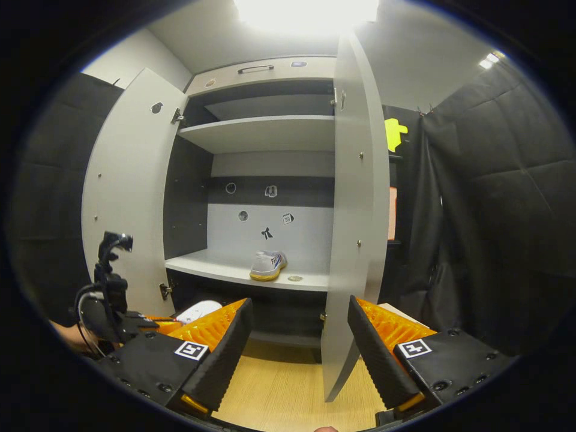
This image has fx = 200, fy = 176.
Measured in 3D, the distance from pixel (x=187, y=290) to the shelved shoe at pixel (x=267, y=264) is 367 millimetres.
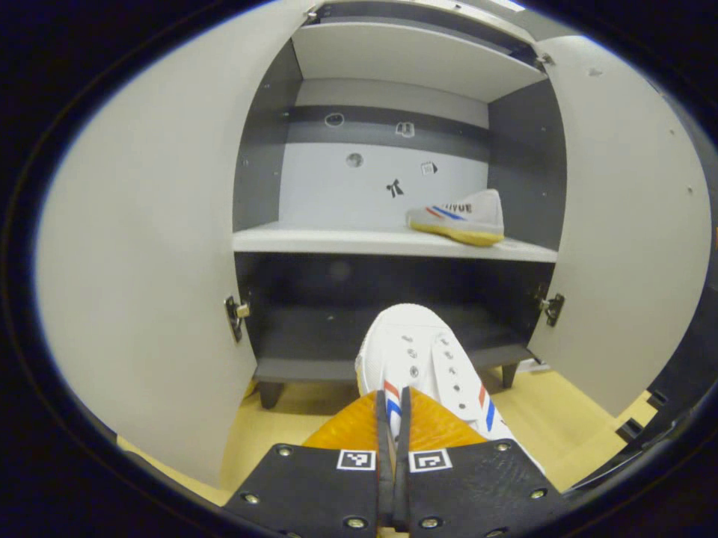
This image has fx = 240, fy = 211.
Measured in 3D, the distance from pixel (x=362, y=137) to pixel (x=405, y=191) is 129 millimetres.
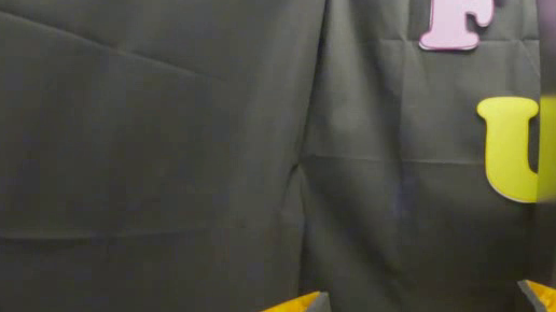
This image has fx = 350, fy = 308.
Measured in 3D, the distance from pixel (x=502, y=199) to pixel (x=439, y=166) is 248 millimetres.
